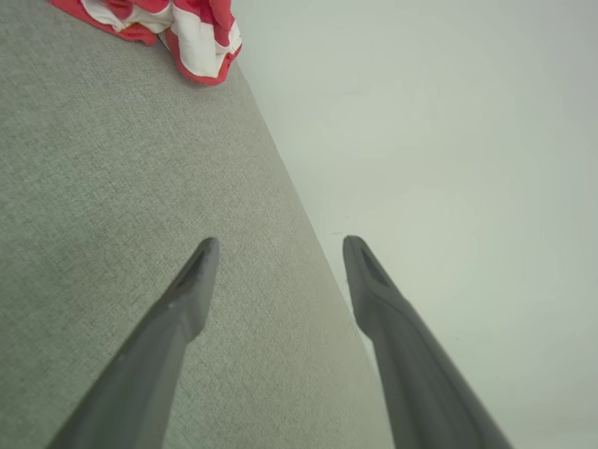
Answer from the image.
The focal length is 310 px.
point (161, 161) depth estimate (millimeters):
194
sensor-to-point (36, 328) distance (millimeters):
110
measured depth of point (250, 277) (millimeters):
251
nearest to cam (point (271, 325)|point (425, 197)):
point (271, 325)
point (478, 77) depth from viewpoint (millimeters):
536
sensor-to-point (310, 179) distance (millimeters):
651
